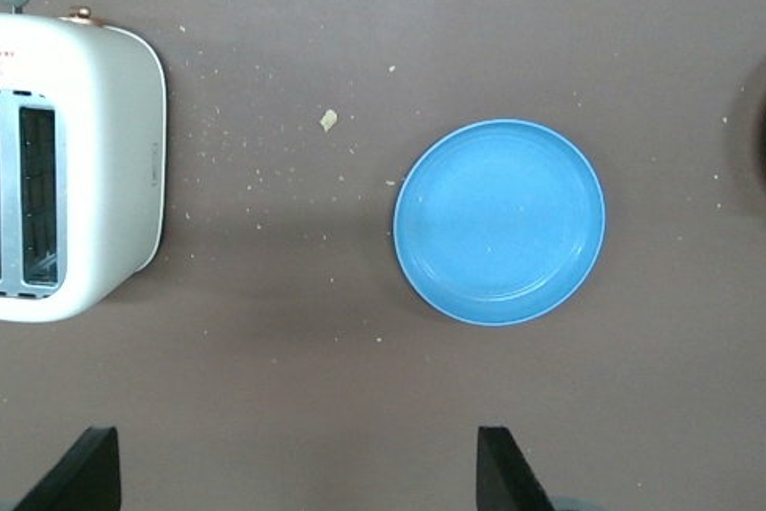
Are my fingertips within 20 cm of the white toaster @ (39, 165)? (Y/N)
N

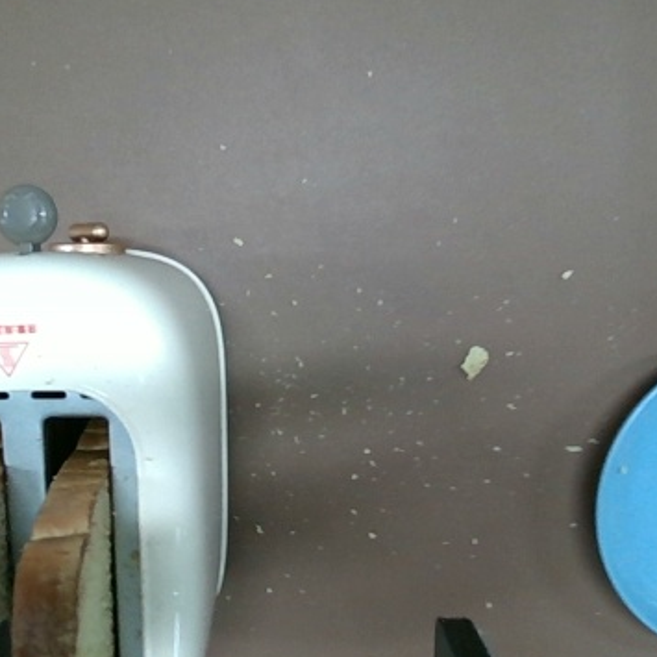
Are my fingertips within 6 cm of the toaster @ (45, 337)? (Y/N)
N

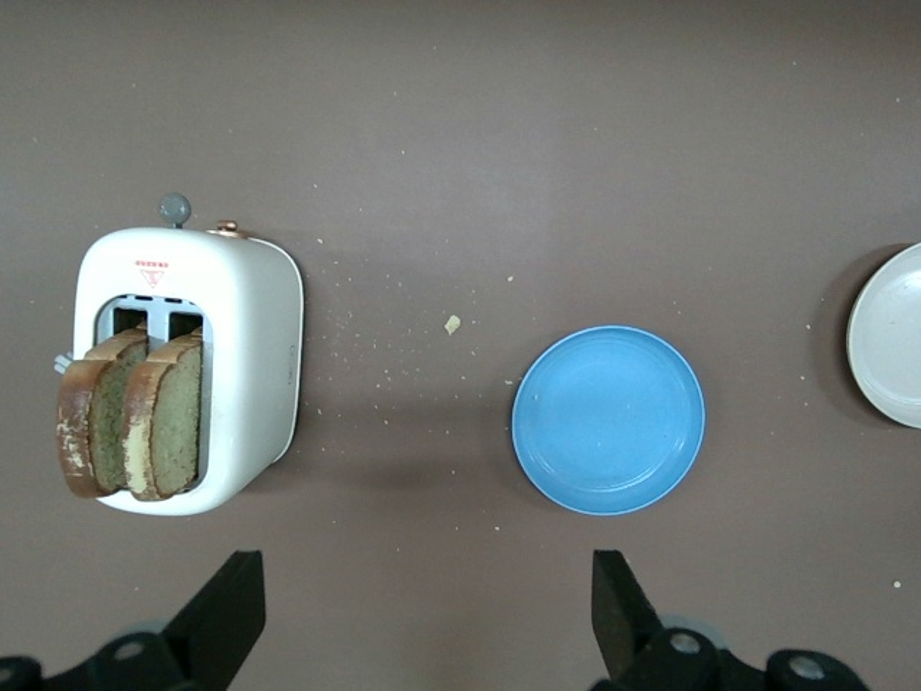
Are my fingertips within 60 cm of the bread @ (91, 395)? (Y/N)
Y

